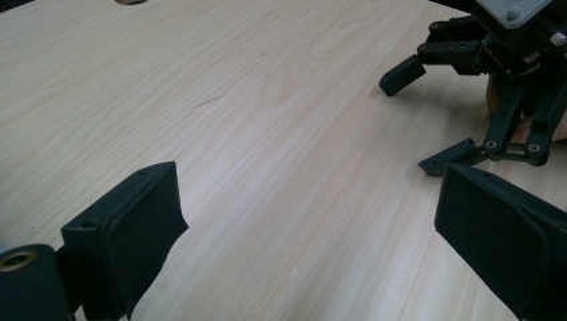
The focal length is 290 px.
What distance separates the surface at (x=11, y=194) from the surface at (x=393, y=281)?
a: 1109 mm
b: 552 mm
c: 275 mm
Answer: c
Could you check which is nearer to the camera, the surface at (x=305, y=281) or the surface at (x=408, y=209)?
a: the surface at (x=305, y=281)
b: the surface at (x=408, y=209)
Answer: a
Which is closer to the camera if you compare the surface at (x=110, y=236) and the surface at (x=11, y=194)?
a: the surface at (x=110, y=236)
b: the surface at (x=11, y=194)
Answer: a
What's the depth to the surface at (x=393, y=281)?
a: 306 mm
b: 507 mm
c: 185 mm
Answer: c
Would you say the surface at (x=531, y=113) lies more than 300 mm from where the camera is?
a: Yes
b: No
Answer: b
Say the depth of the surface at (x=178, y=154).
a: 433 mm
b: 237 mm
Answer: b
